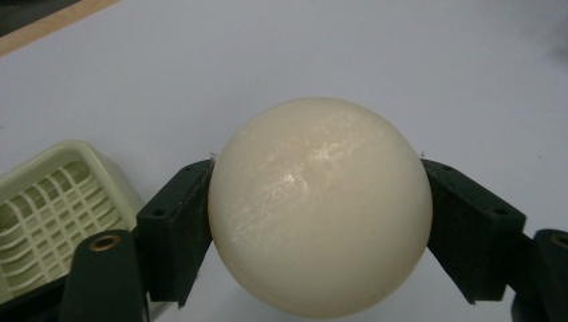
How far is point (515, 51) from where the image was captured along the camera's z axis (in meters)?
0.258

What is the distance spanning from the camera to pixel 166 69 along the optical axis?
0.864 feet

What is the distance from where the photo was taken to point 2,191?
7.06 inches

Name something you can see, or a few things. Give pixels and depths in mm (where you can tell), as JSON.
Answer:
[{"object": "wire grid", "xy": [51, 207]}, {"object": "cream-white egg", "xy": [320, 207], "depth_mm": 71}]

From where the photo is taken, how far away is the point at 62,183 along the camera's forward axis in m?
0.194

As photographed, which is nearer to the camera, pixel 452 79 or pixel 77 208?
pixel 77 208

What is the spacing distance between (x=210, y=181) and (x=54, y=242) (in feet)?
0.507

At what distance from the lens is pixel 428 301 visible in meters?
0.167

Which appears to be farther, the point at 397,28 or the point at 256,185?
the point at 397,28

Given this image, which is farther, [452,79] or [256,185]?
[452,79]

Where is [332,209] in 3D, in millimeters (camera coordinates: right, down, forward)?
(12, 12, 71)

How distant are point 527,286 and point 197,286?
16.2cm

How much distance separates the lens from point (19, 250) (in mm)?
174

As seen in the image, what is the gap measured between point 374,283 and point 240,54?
0.244 metres

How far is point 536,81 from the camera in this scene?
24.2 centimetres

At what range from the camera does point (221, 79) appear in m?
0.254

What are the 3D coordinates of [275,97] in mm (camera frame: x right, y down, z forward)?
(-7, -53, 243)

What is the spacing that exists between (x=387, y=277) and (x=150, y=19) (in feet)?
1.082
